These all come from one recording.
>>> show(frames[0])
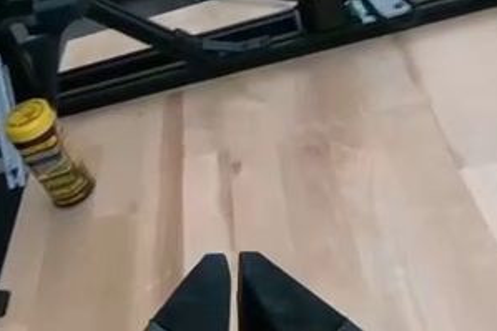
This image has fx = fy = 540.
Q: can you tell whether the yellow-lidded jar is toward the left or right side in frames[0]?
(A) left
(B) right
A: (A) left
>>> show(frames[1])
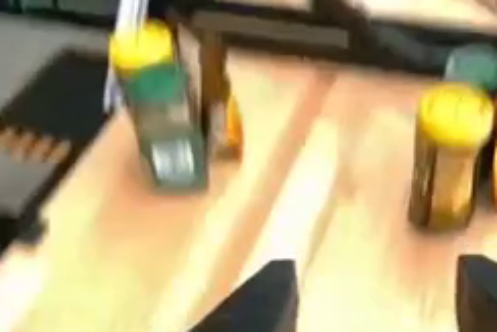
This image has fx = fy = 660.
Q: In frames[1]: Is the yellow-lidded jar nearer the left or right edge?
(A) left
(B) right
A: (B) right
